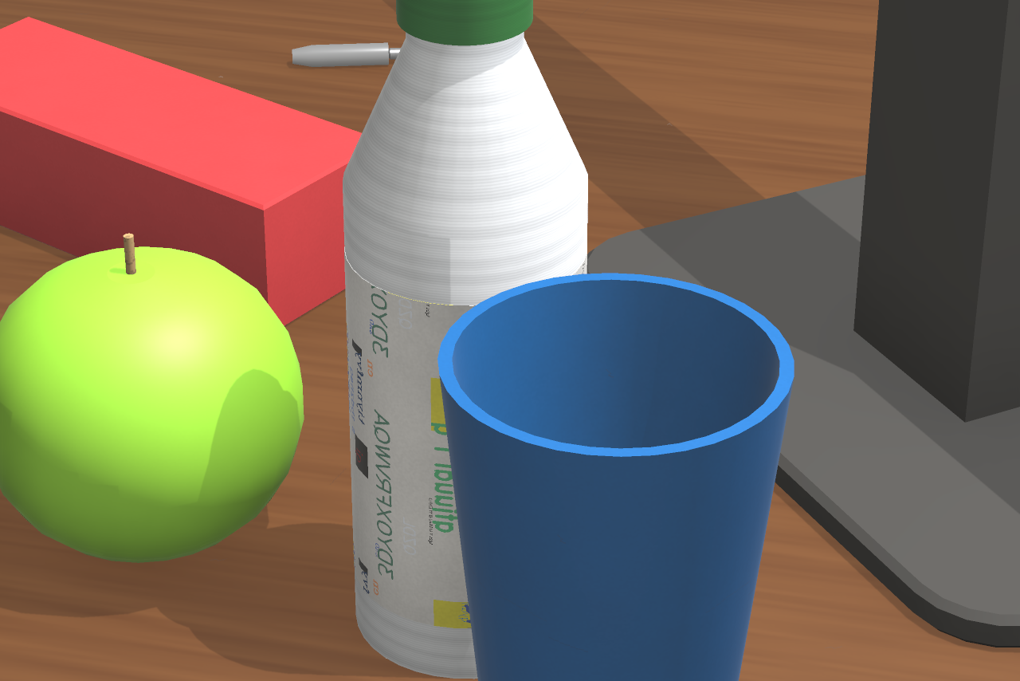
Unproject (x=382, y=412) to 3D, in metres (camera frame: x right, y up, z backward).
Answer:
(-0.029, -0.017, -0.630)

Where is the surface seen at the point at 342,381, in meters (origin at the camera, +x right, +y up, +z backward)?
(-0.047, -0.012, -0.777)

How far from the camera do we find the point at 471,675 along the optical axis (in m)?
0.659

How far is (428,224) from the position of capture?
23.57 inches

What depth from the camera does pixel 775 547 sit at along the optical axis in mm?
707

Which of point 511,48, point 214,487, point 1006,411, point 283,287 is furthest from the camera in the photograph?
point 283,287

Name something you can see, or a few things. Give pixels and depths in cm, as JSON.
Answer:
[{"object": "block", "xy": [168, 165], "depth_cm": 79.9}, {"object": "bottle", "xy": [418, 258], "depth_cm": 60.3}]

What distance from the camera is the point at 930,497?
709mm

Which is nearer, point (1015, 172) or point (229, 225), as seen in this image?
point (1015, 172)

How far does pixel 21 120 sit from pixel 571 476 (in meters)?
0.340

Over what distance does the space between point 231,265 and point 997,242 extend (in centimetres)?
22.3

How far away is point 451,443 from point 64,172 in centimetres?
29.4

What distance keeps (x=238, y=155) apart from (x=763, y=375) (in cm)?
26.7

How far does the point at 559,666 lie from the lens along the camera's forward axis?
572 millimetres

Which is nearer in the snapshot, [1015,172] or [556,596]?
[556,596]

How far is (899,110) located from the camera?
0.735m

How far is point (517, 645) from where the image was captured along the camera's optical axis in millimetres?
576

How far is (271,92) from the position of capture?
3.086 ft
